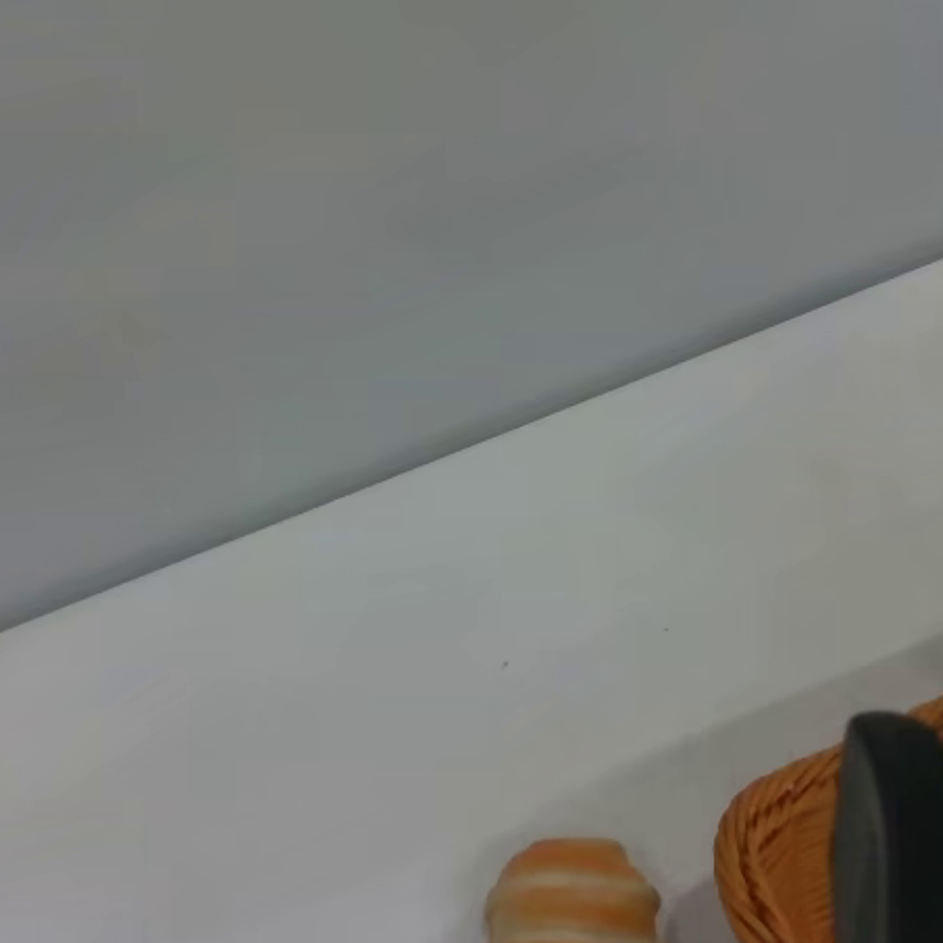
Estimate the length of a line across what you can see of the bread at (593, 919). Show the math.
True size ≈ 6.0 cm
Edges: (486, 919), (656, 919)
Apparent size = 656 - 486 = 170 px
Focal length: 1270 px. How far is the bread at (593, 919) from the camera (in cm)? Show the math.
Depth = focal length × true size / apparent size = 1270 × 6.0 / 170 = 44.8 cm
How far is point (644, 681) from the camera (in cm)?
54.1
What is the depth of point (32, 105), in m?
0.437
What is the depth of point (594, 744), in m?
0.522
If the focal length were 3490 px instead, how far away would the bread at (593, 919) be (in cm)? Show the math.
Depth = focal length × true size / apparent size = 3490 × 6.0 / 170 = 123.2 cm
